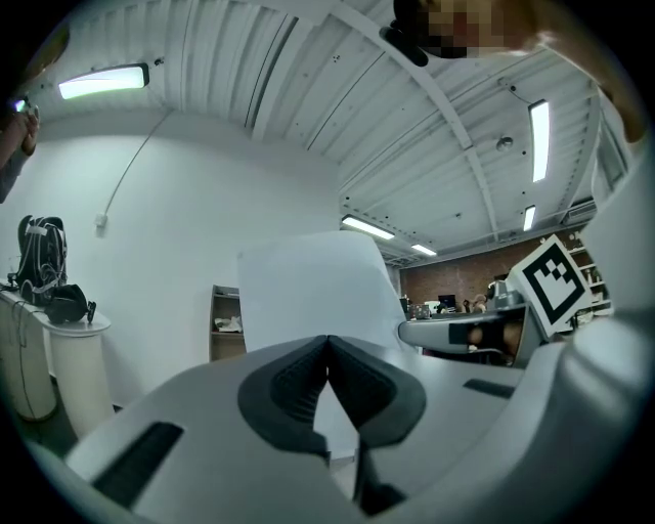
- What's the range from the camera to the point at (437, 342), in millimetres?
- Roughly 117 millimetres
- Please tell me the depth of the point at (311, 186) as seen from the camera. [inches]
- Roughly 58.1 inches
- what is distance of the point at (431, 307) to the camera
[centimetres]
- Roughly 265.2 centimetres
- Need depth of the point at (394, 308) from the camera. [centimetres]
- Roughly 16.8 centimetres
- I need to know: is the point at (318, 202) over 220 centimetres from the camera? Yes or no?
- No
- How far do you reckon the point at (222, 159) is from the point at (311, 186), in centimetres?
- Roughly 87.0 centimetres
